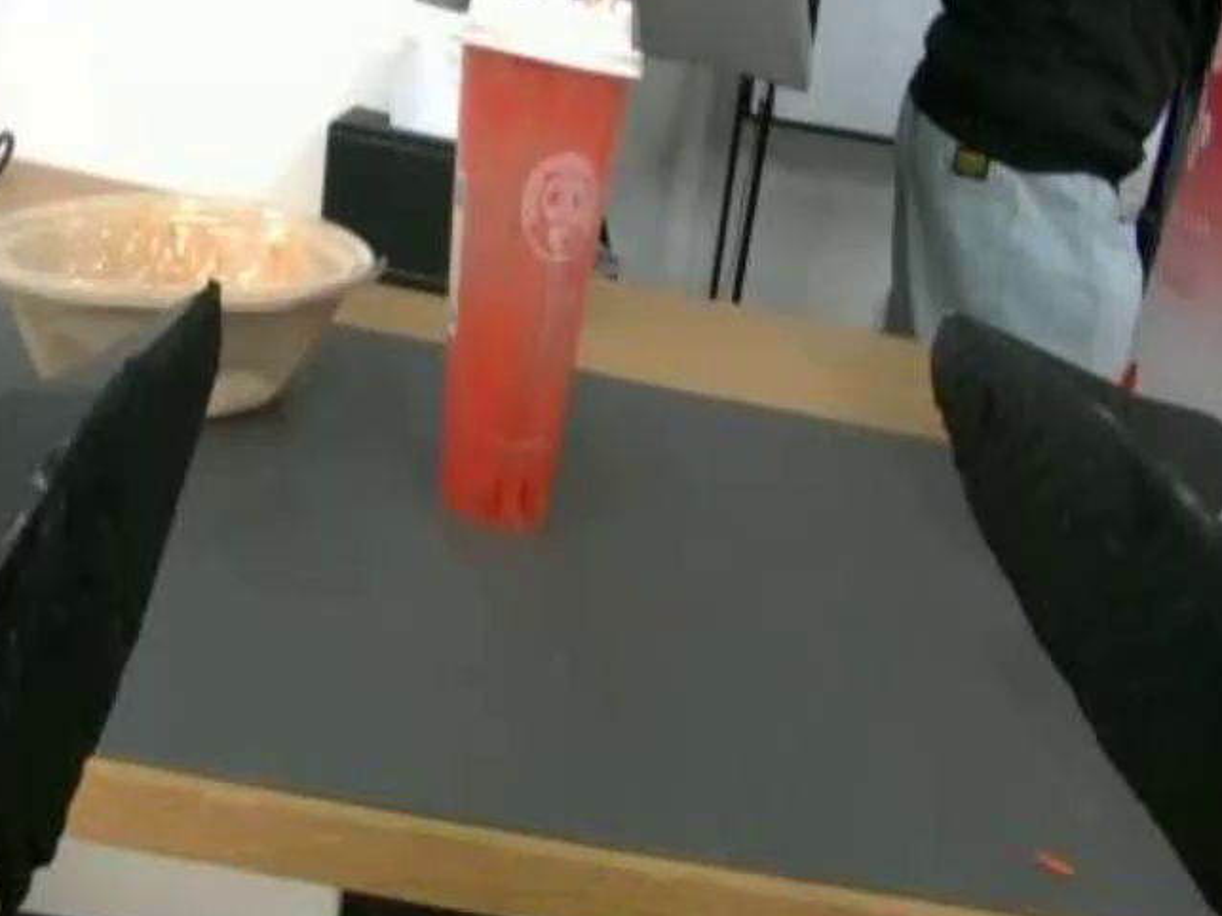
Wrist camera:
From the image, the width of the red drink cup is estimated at 0.065m.
